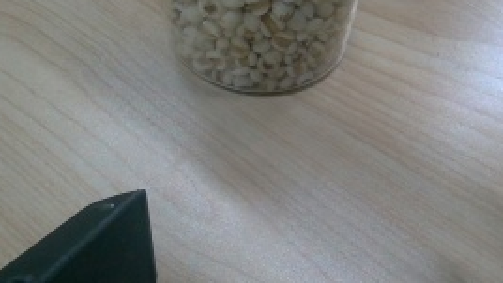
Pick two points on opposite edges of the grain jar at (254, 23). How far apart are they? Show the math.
Physical size ≈ 5.6 cm
Endpoints: (171, 23), (350, 23)
Size in pixels = 350 − 171 = 179 px
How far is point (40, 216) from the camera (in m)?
0.11
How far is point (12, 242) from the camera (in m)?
0.10
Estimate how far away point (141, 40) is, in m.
0.14
